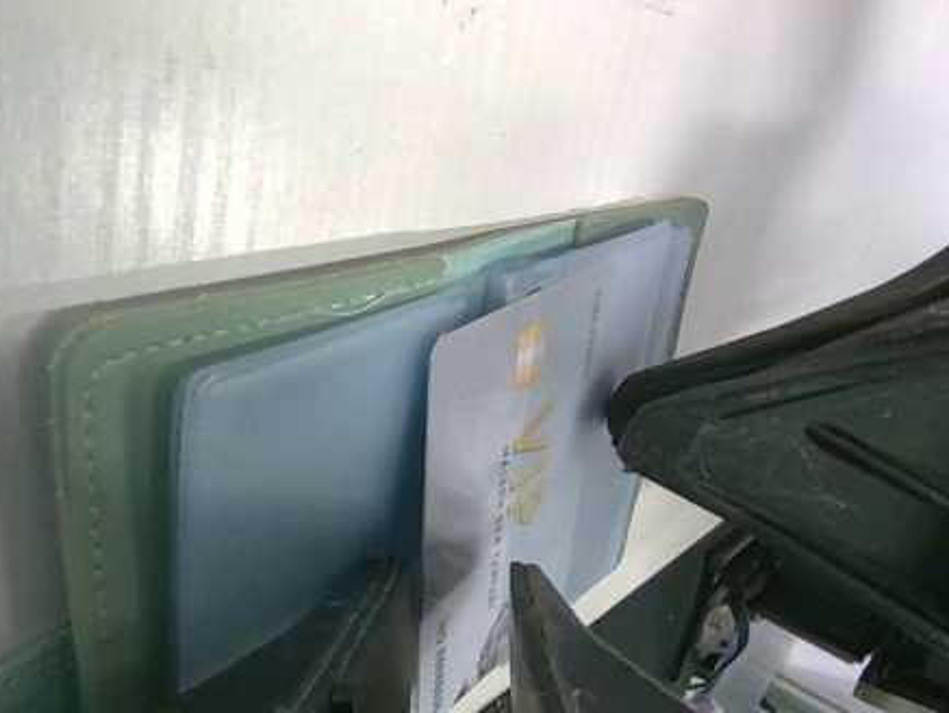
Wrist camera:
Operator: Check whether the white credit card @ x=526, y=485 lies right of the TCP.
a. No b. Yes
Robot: b
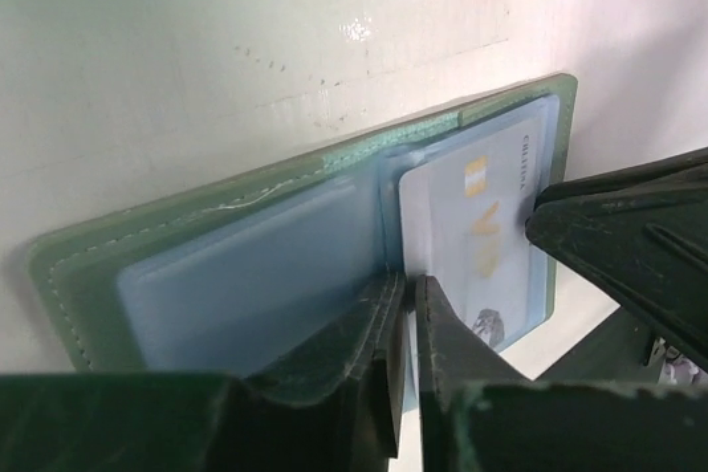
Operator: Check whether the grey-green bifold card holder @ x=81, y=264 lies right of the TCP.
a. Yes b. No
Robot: b
